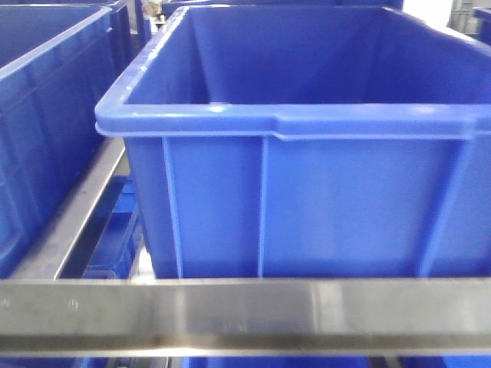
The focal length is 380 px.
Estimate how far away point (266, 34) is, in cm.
64.5
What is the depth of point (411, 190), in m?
0.278
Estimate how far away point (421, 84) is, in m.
0.496
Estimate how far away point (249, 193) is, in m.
0.276
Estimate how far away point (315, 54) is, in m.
0.662
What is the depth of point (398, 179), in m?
0.272
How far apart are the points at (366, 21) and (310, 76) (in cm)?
12.6
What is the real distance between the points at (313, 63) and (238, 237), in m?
0.469
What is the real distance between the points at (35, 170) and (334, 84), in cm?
51.4
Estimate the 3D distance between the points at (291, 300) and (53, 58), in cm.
35.7
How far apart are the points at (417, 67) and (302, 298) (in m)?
0.367
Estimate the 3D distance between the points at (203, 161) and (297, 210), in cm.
8.0
